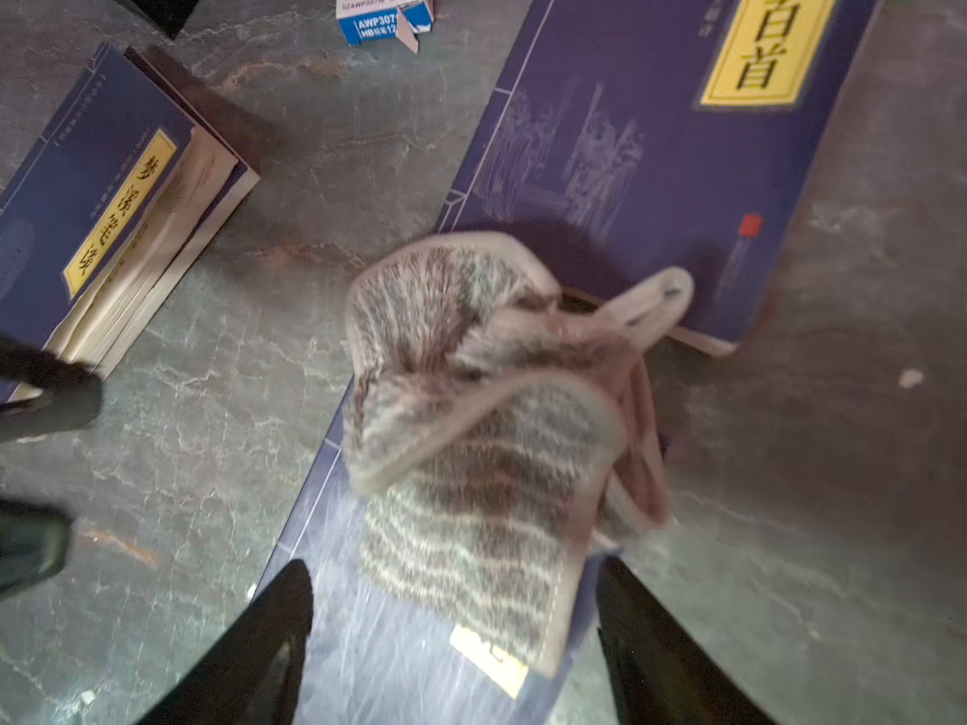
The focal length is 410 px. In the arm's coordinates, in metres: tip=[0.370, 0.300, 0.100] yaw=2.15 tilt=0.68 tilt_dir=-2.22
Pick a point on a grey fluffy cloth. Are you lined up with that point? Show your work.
Grey fluffy cloth: pixel (504, 454)
Spot straight below the gripper: (489, 538)
Gap right in the image ~ 0.008 m
Gap up in the image ~ 0.026 m
Image right, in the arm's axes = (cos(yaw), sin(yaw)) = (cos(2.15), sin(2.15)) = (-0.547, 0.837)
Image up, in the arm's axes = (-sin(yaw), cos(yaw)) = (-0.837, -0.547)
Move = gap right * image right + gap up * image up = 0.008 * (-0.547, 0.837) + 0.026 * (-0.837, -0.547) = (-0.026, -0.008) m
Goal = tip + move = (0.370, 0.300) + (-0.026, -0.008) = (0.344, 0.292) m
Distance to move = sqrt((-0.026)**2 + (-0.008)**2) = 0.027 m
Lined up (within 0.02 m)? 0.027 >= 0.02, so no
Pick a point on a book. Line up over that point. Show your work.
Book: pixel (651, 129)
Spot straight below the gripper: (489, 538)
Gap right in the image ~ 0.065 m
Gap up in the image ~ 0.146 m
Image right, in the arm's axes = (cos(yaw), sin(yaw)) = (cos(2.15), sin(2.15)) = (-0.547, 0.837)
Image up, in the arm's axes = (-sin(yaw), cos(yaw)) = (-0.837, -0.547)
Move = gap right * image right + gap up * image up = 0.065 * (-0.547, 0.837) + 0.146 * (-0.837, -0.547) = (-0.158, -0.025) m
Goal = tip + move = (0.370, 0.300) + (-0.158, -0.025) = (0.212, 0.275) m
Distance to move = sqrt((-0.158)**2 + (-0.025)**2) = 0.160 m
Lined up before the move (within 0.02 m)? 0.160 >= 0.02, so no
